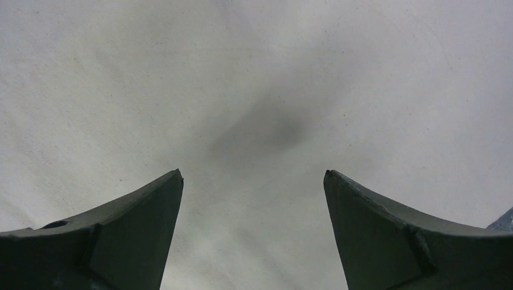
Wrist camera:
What distance along the pointing axis separates the jaws from the cloth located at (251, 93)?
=> Close to 0.052 m.
Is the cloth on the gripper's line, within 0.029 m?
=> Yes
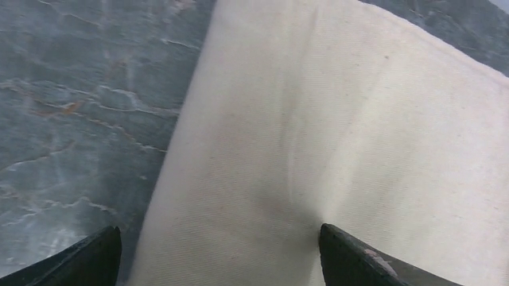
What distance along the pointing axis separates the jaws from the cloth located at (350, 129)?
=> Close to 0.052 m.
